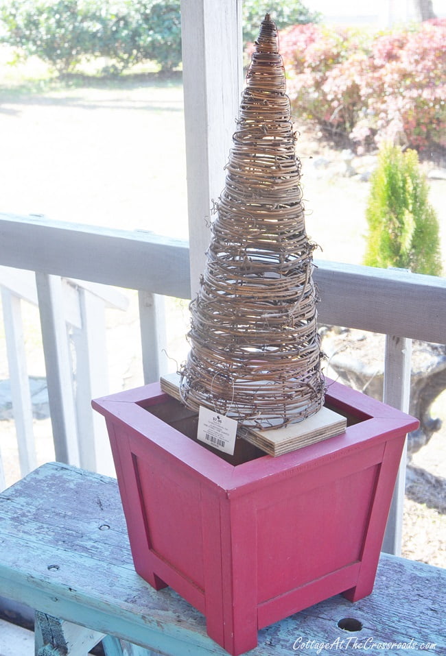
What's the distance from my viewpoint to the point at column 285, row 247?
a. 71cm
b. 146cm
Answer: b.
What's the distance to the white railing baluster seen at column 398, row 401 from the camera position?
a. 192cm
b. 286cm
Answer: a.
How far are the paper price tag seen at column 217, row 430 and the white railing baluster seen at column 398, row 401 from each other?
a. 8cm
b. 54cm
c. 15cm
d. 29cm
Answer: b.
